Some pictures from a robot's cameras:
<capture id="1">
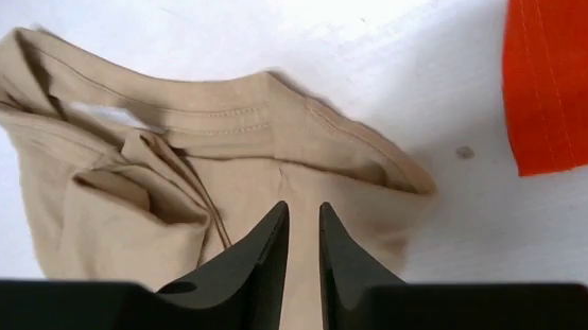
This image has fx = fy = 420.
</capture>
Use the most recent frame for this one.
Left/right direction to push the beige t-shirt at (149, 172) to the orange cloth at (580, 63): right.
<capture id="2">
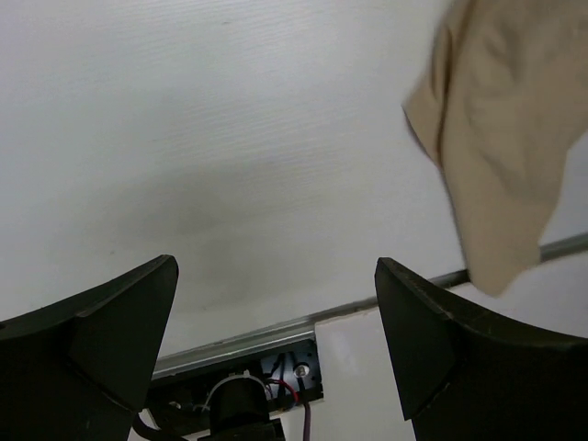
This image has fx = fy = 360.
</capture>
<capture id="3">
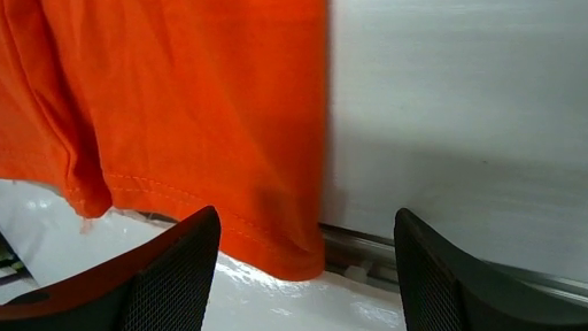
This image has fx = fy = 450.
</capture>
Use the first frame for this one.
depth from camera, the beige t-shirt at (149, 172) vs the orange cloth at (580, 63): farther
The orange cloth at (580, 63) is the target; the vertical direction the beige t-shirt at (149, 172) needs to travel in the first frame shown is up.
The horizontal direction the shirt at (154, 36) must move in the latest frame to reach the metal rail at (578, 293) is right.
